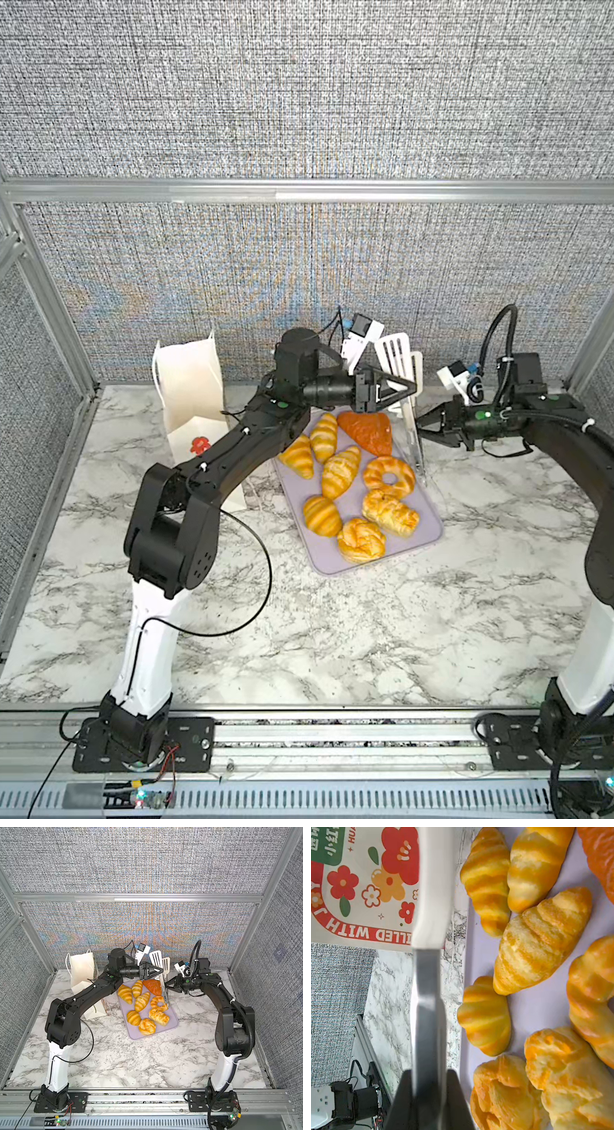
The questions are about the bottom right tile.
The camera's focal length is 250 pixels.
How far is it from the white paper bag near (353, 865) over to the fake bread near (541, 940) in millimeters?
approx. 277 mm
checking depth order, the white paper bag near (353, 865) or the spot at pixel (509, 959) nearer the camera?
the spot at pixel (509, 959)
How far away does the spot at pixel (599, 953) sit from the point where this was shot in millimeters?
approx. 221 mm
